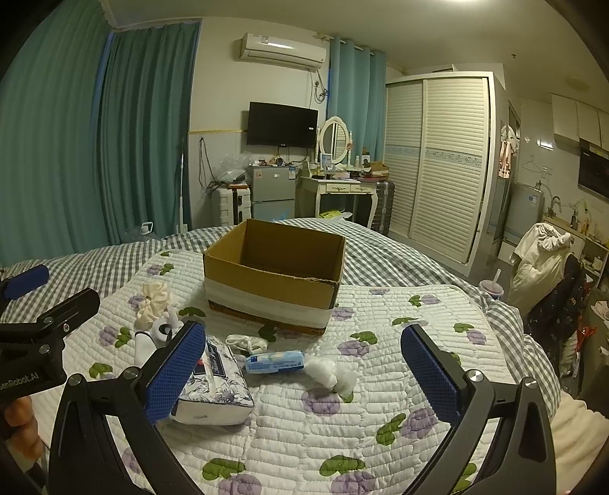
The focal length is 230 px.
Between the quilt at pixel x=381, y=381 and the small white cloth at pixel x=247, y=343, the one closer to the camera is the quilt.
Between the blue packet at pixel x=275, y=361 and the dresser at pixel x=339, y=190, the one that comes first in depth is the blue packet.
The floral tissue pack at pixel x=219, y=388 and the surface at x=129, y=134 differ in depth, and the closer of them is the floral tissue pack at pixel x=219, y=388.
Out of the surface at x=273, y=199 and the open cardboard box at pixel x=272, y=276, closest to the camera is the open cardboard box at pixel x=272, y=276.
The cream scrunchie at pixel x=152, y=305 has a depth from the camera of 0.327 m.
